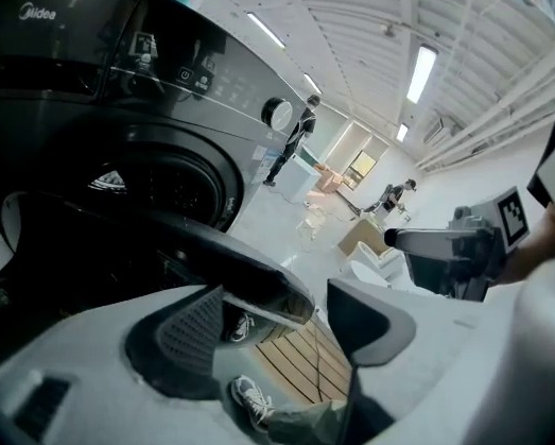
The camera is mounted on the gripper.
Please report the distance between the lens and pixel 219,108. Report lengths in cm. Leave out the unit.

20

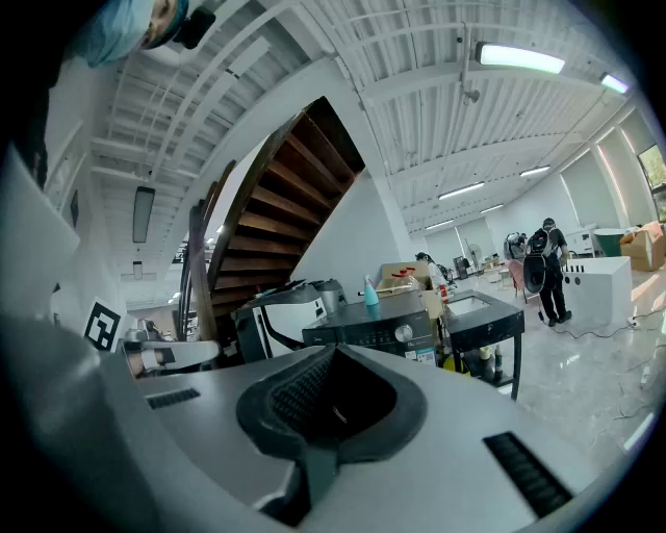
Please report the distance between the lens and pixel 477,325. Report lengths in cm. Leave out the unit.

72

